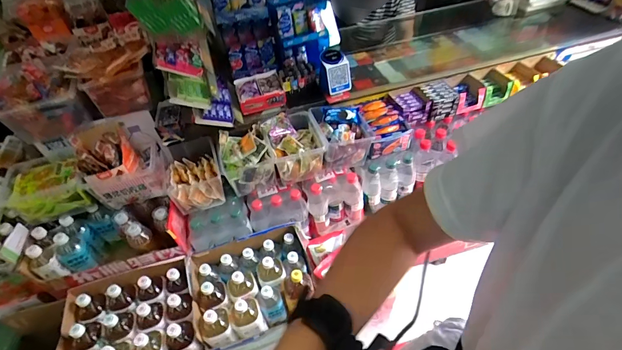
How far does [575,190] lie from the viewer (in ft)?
0.700

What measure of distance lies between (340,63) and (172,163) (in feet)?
1.983

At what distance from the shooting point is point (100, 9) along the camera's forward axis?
102.9 cm

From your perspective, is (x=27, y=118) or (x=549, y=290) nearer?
(x=549, y=290)

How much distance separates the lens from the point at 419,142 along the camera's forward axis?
1.066 m

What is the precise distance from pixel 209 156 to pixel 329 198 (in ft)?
1.317

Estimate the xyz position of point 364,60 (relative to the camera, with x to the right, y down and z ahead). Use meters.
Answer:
(0.218, -0.467, 1.347)

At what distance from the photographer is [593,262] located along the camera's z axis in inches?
7.86

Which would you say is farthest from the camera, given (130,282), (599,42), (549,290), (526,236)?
(599,42)

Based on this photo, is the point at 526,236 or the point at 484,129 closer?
the point at 526,236

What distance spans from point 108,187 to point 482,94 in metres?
1.166

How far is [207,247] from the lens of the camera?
1.019 meters

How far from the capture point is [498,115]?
295 mm

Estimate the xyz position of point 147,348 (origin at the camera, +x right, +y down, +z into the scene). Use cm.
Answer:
(-41.4, 44.0, 83.9)

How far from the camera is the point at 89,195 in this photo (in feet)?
3.063

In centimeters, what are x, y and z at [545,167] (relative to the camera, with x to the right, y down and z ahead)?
(16.4, -0.5, 23.2)

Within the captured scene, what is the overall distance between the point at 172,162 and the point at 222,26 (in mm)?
465

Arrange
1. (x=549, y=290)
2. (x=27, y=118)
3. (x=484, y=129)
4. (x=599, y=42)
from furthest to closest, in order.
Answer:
(x=599, y=42), (x=27, y=118), (x=484, y=129), (x=549, y=290)

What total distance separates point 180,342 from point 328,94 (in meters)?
0.825

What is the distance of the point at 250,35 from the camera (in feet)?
3.731

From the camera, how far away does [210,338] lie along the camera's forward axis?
86.9cm

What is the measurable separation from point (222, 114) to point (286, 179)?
273 millimetres

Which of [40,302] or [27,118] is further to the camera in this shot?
[40,302]
